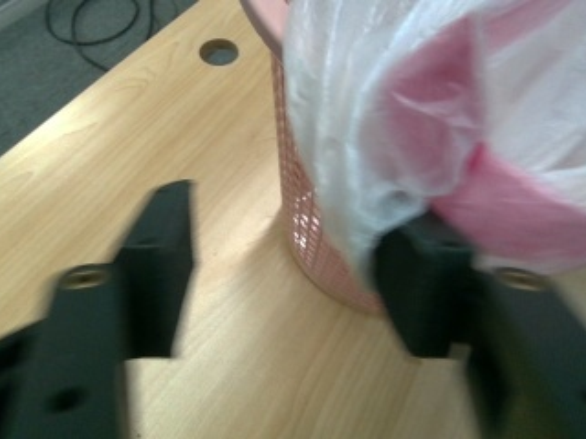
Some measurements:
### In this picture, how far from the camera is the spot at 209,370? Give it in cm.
31.6 centimetres

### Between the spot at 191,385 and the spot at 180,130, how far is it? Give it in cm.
25.9 centimetres

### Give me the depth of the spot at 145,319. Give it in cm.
8.1 centimetres

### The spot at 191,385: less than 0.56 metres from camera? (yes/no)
yes

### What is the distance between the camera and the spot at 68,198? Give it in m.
0.371 metres

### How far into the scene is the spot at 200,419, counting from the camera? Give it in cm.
29.9 centimetres

